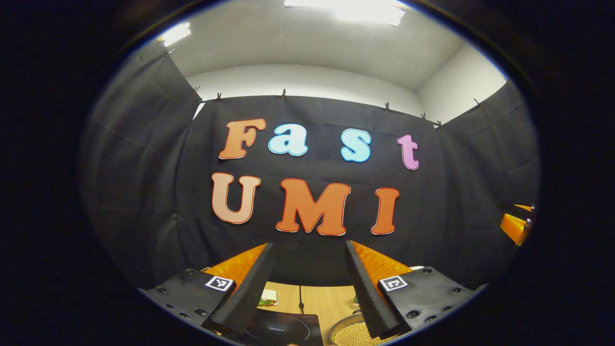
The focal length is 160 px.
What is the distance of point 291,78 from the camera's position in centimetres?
196.5

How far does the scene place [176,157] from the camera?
2.588 feet

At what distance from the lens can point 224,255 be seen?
73.4 centimetres

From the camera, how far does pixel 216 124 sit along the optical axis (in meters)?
1.022

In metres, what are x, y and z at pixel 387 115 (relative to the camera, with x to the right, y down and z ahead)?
(0.670, -0.563, 1.064)

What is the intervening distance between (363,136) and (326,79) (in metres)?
1.747

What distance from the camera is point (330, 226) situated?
0.754 meters

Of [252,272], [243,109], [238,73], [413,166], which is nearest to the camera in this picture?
[252,272]

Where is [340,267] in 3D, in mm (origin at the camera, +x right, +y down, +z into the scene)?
(193, 596, 699)

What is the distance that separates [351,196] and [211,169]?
893 millimetres

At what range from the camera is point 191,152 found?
878 mm

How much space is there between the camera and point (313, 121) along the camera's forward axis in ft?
3.356

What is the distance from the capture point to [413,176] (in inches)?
32.70

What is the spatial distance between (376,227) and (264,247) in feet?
2.619

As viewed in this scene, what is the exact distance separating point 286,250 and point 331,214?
335 mm

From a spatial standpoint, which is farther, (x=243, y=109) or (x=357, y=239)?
(x=243, y=109)

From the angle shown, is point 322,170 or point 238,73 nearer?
point 322,170

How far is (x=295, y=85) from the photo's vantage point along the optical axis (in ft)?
6.210

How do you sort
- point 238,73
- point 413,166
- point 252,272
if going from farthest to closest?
1. point 238,73
2. point 413,166
3. point 252,272

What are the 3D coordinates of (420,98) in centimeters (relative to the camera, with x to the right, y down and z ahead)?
(216.8, -165.3, 195.8)

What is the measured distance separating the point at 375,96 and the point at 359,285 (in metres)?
2.508

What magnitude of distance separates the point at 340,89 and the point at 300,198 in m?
1.990

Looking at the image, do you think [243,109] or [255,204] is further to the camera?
[243,109]
